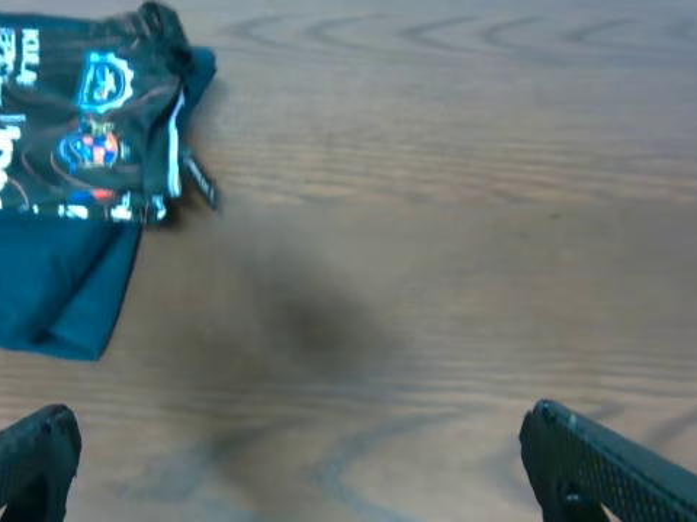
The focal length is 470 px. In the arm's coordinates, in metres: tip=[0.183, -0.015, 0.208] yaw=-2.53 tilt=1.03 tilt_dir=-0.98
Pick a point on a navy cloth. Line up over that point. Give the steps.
Navy cloth: at (10, 282)
Going straight down, the gripper lands at: (281, 517)
Error right in the image: about -0.168 m
Error up in the image: about 0.116 m
Image right, in the arm's axes = (cos(yaw), sin(yaw)) = (cos(-2.53), sin(-2.53)) = (-0.819, -0.574)
Image up, in the arm's axes = (-sin(yaw), cos(yaw)) = (0.574, -0.819)
Move = error right * image right + error up * image up = -0.168 * (-0.819, -0.574) + 0.116 * (0.574, -0.819) = (0.204, 0.001) m
New position = tip + move = (0.183, -0.015) + (0.204, 0.001) = (0.387, -0.014) m
Distance to move = sqrt(0.204^2 + 0.001^2) = 0.204 m
Lined up before moving (within 0.02 m)? 0.204 >= 0.02, so no
